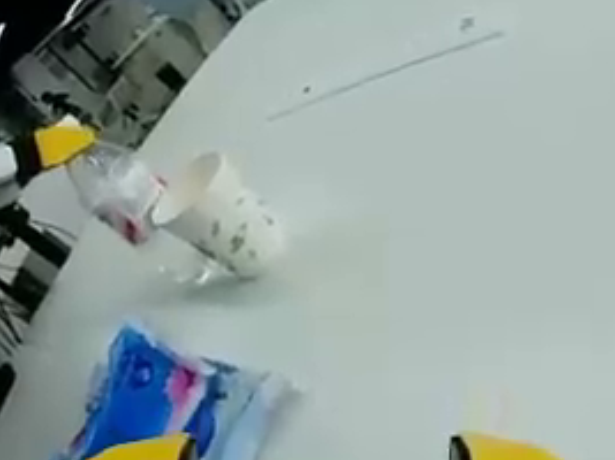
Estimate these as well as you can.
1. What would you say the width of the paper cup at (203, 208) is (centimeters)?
Approximately 5.3 centimeters.
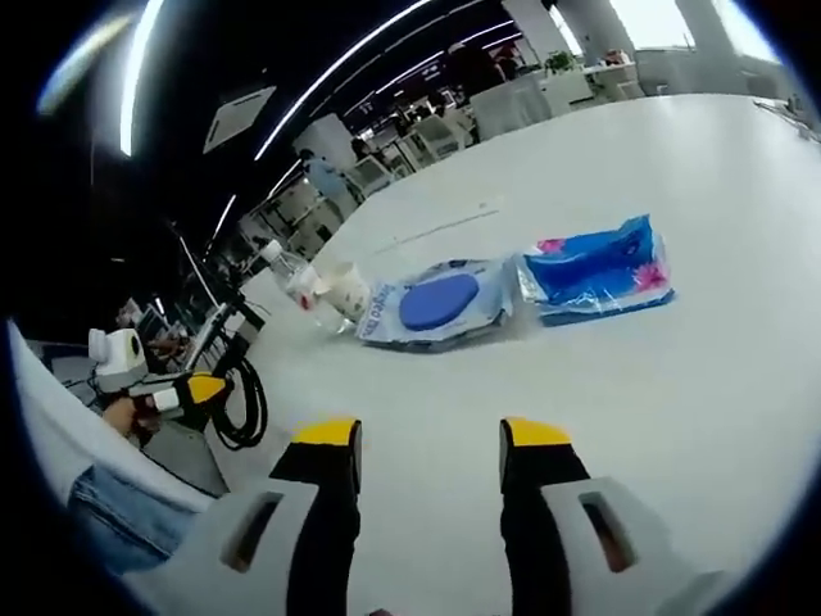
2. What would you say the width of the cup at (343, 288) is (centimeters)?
Approximately 5.8 centimeters.
